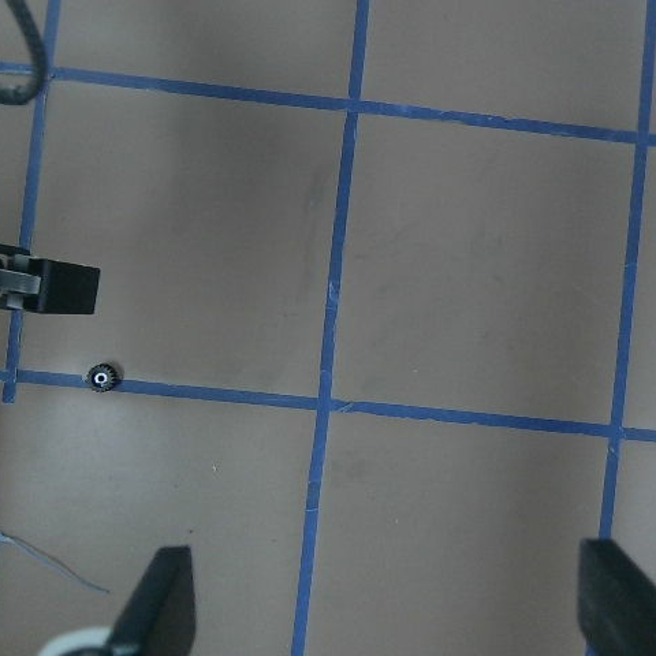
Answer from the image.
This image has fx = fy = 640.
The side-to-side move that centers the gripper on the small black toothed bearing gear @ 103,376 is 19cm to the left.
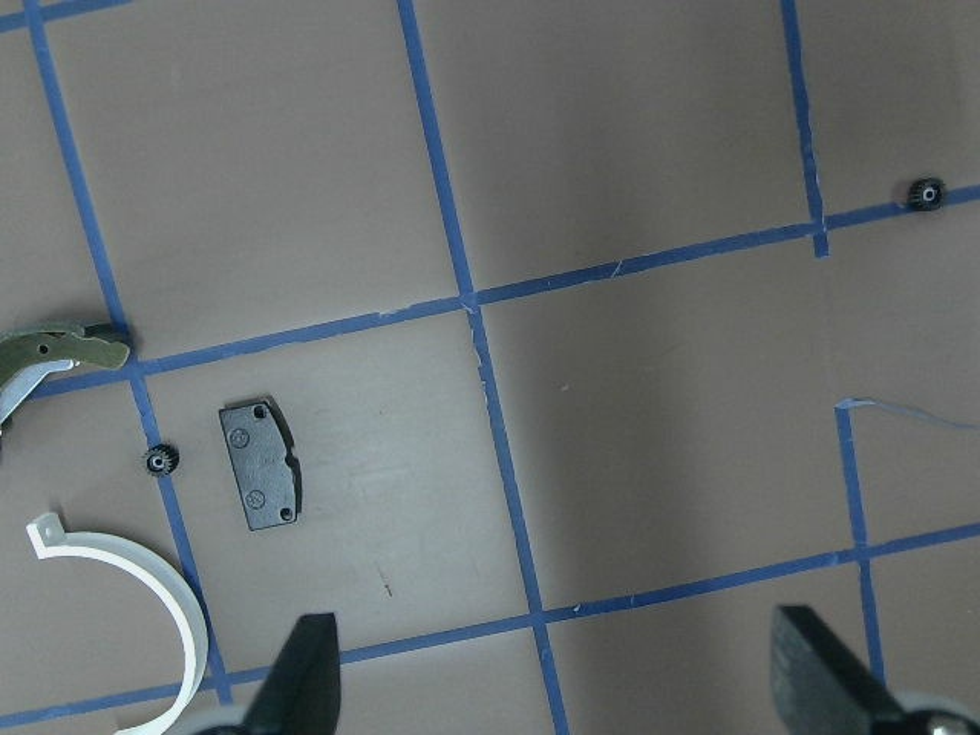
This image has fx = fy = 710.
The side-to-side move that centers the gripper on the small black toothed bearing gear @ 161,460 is 25cm to the left.
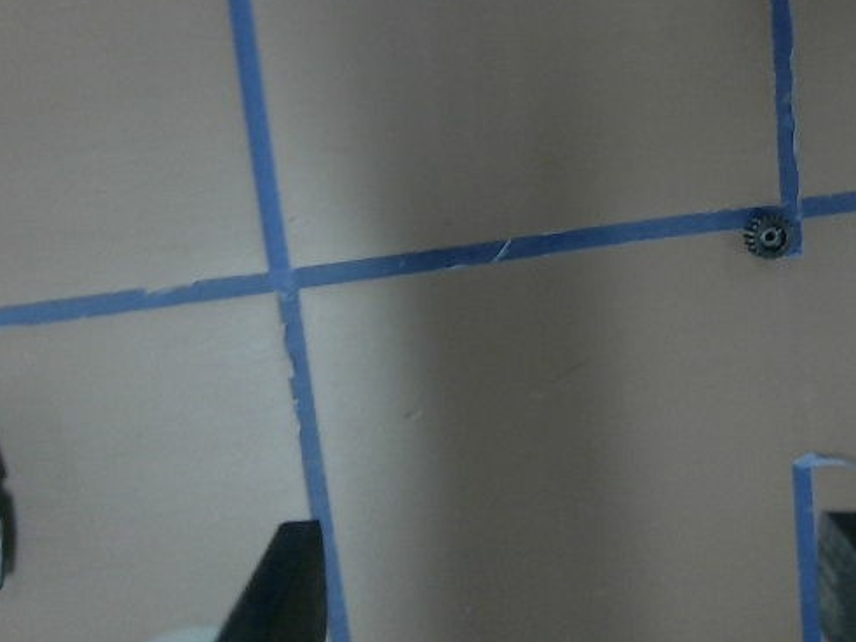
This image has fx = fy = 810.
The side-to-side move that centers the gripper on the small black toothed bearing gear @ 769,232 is 11cm to the right.
